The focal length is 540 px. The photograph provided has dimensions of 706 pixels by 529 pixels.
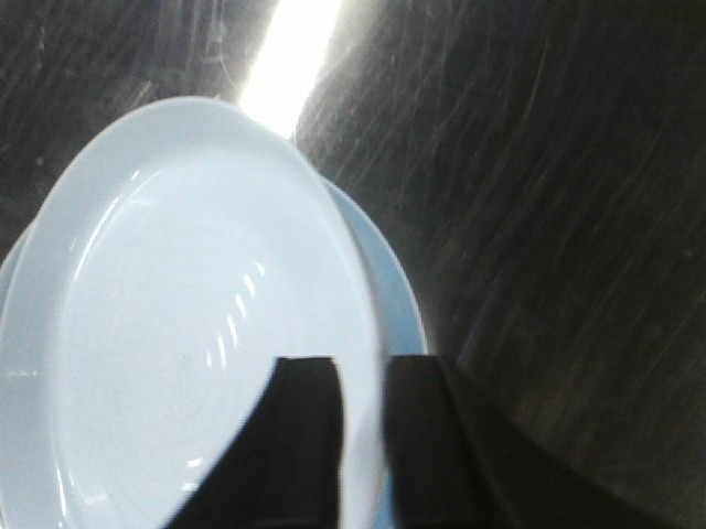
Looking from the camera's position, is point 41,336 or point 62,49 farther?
point 62,49

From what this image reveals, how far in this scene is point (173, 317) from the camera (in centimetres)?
18.8

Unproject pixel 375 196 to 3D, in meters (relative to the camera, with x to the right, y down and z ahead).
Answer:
(0.010, -0.020, 0.217)

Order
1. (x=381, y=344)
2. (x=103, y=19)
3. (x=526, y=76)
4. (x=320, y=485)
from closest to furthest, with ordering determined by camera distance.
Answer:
(x=320, y=485), (x=381, y=344), (x=526, y=76), (x=103, y=19)

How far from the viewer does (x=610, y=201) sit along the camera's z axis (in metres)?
0.198

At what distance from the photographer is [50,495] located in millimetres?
203

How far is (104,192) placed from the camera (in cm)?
19.9

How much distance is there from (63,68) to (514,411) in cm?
25.2

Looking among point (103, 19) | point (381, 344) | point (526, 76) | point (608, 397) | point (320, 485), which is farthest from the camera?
point (103, 19)

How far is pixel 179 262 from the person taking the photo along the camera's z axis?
0.186 meters

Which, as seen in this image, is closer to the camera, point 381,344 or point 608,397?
point 381,344

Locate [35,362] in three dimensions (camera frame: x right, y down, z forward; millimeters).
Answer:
(-121, 44, 215)

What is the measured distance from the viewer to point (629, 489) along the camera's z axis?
18.1 cm

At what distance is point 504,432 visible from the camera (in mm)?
83

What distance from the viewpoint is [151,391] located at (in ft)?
0.624

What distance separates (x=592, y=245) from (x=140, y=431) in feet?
0.560

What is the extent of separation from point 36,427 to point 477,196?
188 mm

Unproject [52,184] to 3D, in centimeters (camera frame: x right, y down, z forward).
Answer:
(-14.0, -3.0, 26.1)

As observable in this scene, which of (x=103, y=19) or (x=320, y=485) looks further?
(x=103, y=19)

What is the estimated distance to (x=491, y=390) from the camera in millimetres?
196

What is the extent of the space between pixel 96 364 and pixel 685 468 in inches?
8.04

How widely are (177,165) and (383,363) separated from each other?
96 mm

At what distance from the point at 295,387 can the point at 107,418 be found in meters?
0.132
